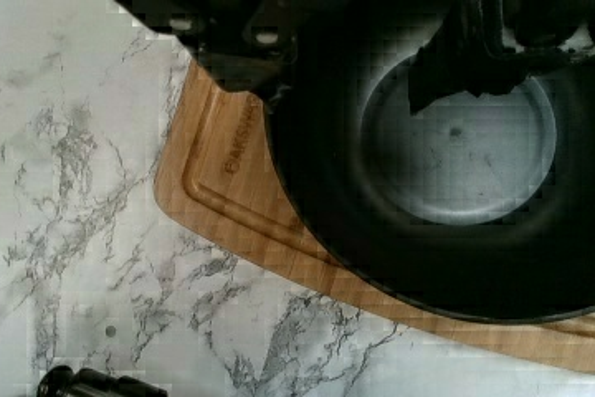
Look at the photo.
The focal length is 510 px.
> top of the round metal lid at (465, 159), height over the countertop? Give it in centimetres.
1.8
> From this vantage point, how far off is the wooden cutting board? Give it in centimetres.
27.3
